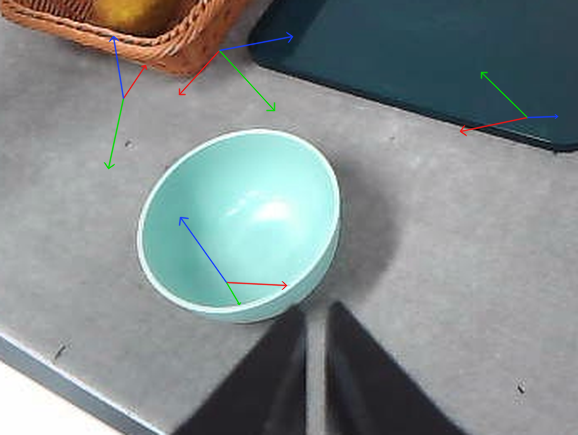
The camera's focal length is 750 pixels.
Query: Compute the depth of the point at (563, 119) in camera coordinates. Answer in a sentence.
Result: From where the picture was taken, the point at (563, 119) is about 46.2 cm away.
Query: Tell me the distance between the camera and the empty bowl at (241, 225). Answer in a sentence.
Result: The z-distance from the camera to the empty bowl at (241, 225) is 48.6 cm.
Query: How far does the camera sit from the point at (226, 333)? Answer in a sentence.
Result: The z-distance from the camera to the point at (226, 333) is 45.7 cm.
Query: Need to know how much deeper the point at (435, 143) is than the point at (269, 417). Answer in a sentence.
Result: The camera's distance to the point at (435, 143) is greater than its distance to the point at (269, 417) by 39.6 cm.
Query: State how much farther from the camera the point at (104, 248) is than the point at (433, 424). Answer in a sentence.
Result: The point at (104, 248) is farther from the camera than the point at (433, 424) by 42.6 cm.
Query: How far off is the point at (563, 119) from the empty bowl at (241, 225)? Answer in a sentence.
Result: The vector from the empty bowl at (241, 225) to the point at (563, 119) has a length of 21.4 cm.
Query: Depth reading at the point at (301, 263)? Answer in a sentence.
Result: In this image, the depth of the point at (301, 263) is roughly 45.9 cm.
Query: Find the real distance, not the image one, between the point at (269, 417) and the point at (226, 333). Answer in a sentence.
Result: The direct distance between the point at (269, 417) and the point at (226, 333) works out to 37.3 cm.
